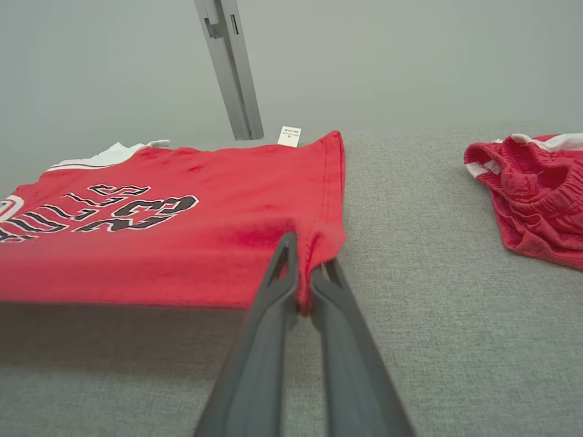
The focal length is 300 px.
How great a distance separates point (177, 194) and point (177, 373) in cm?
18.0

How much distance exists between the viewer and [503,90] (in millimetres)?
637

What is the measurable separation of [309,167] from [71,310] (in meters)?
0.252

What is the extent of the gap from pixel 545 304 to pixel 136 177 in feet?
1.340

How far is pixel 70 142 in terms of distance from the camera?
2.634 ft

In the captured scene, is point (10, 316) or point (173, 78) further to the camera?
point (173, 78)

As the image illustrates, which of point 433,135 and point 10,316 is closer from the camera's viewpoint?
point 10,316

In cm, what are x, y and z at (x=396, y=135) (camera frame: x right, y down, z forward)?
(13.9, -11.0, 39.5)

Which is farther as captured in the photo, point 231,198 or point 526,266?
point 231,198

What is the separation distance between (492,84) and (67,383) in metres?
0.832

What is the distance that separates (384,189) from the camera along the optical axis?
294mm

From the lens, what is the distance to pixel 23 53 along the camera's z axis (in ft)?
2.157

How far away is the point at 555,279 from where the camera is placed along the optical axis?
19.9 cm

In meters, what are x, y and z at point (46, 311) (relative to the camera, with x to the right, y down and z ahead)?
(-0.198, 0.076, 0.237)

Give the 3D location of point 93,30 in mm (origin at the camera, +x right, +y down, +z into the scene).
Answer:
(-424, -403, 621)

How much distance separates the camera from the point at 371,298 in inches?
8.11

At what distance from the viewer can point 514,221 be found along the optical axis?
0.222m

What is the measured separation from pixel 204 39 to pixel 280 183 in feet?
1.633

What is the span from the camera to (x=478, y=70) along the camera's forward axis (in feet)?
2.026

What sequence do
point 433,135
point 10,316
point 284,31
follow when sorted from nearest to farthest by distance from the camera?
point 10,316 < point 433,135 < point 284,31

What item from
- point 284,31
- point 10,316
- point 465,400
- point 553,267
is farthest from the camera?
point 284,31

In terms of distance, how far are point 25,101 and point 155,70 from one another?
374 mm

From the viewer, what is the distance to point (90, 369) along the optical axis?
19.8 cm
